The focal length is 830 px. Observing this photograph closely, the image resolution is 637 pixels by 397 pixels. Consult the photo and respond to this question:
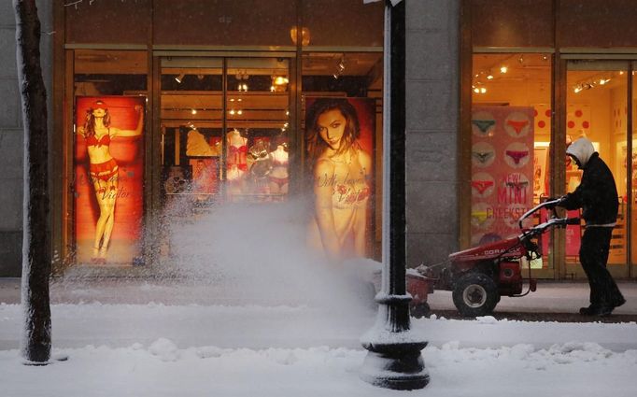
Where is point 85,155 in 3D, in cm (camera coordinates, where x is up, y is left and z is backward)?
(77, 415, -1474)

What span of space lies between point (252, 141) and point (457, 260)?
17.5 feet

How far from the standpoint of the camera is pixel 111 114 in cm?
1476

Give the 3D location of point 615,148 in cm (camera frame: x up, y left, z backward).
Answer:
(91, -536, -1490)

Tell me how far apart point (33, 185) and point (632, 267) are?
11189 millimetres

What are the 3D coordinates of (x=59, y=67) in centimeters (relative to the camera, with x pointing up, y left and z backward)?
(231, 457, -1459)

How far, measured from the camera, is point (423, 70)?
47.5ft

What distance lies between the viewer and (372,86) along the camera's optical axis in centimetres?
1483

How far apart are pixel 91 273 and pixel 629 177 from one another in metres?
9.75

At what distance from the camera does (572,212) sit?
15070 mm

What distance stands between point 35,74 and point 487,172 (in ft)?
30.0

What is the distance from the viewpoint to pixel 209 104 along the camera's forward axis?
1472cm

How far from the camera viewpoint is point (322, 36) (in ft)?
48.8

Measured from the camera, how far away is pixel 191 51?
1483cm

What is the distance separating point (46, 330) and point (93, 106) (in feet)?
26.0

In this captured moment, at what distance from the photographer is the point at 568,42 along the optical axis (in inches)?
583

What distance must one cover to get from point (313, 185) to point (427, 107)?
96.0 inches

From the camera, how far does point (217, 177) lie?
14.7 m
